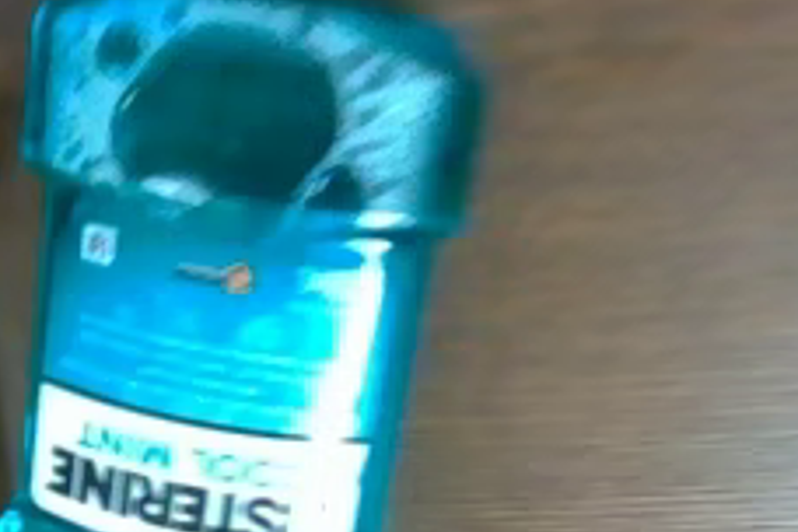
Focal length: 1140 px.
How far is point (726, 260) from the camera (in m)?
0.207
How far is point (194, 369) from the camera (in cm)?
18.7
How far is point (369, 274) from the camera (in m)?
0.183
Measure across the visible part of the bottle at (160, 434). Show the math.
Actual span ≈ 6.4 cm
Opposite edges: (29, 418), (393, 464)
Apparent span = √((393 − 29)² + (464 − 418)²) = 367 px
